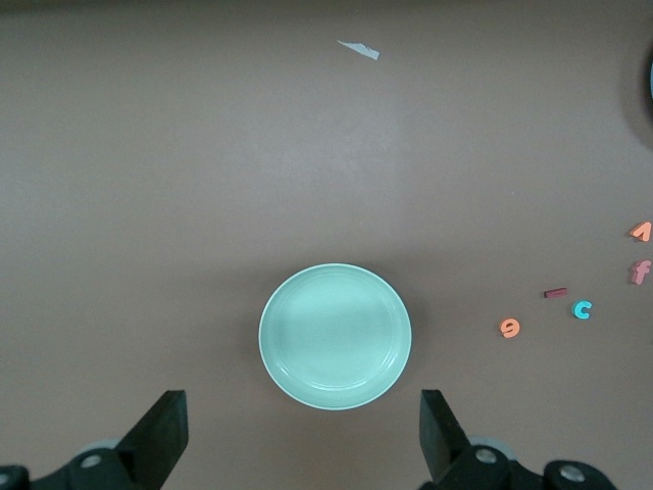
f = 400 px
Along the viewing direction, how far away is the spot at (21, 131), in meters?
0.501
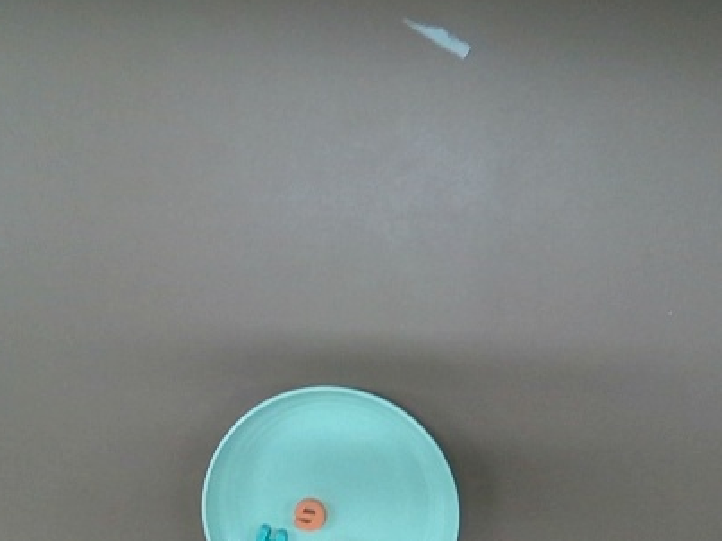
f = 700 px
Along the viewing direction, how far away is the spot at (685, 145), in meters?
0.516
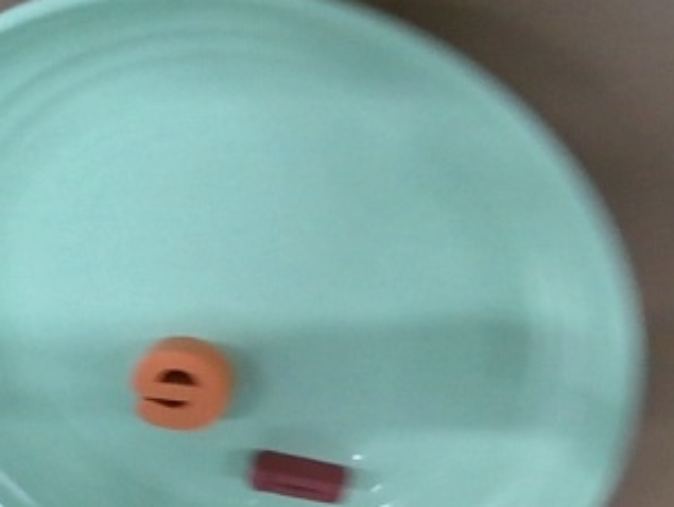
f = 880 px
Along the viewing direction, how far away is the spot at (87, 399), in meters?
0.249
